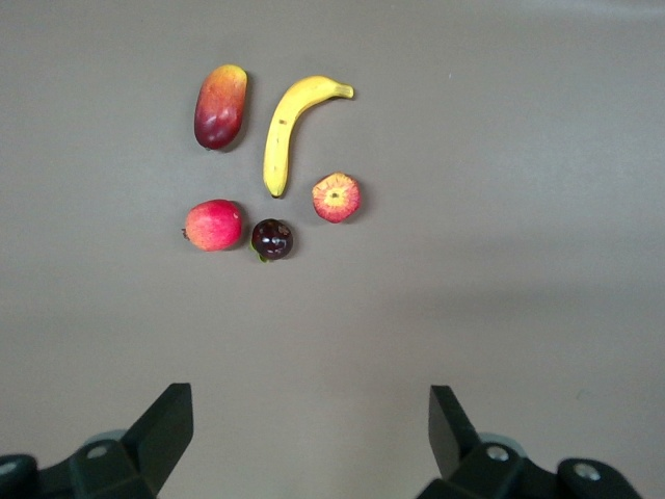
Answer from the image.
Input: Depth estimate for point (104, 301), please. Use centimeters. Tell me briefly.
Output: From where the picture was taken, point (104, 301) is about 65.2 centimeters away.
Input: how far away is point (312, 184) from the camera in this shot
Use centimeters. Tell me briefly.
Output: The camera sees point (312, 184) at a depth of 61.4 centimeters.
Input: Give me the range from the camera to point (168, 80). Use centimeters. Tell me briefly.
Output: The distance between the lens and point (168, 80) is 60.7 centimeters.
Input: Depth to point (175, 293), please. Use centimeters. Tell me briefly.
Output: Point (175, 293) appears at a camera distance of 64.4 centimeters.
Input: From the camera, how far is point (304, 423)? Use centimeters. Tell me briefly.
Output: The distance from the camera to point (304, 423) is 65.7 centimeters.
